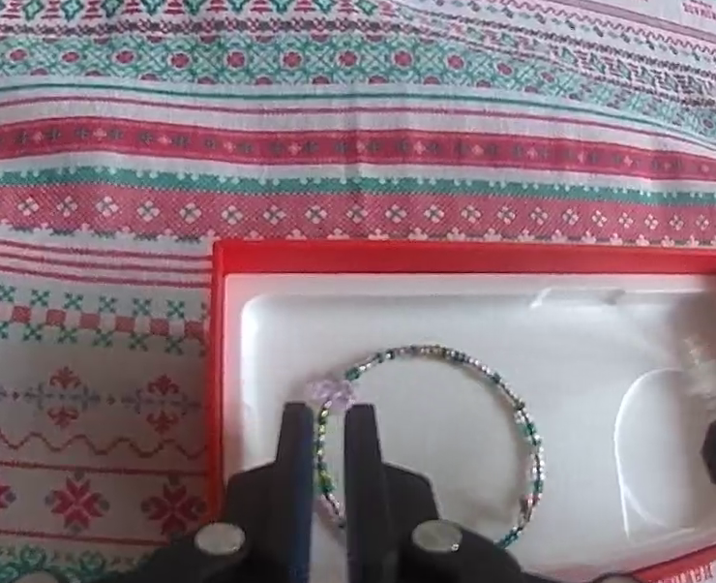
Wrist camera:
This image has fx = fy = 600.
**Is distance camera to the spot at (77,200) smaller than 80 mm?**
No

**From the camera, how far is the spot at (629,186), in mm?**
It's about 237 mm away.

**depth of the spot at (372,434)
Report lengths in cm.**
Somewhere near 10.7 cm.

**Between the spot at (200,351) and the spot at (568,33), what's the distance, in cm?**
approx 24.0 cm

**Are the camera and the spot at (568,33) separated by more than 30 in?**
No

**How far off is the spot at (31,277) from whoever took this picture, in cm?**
Roughly 17.0 cm.

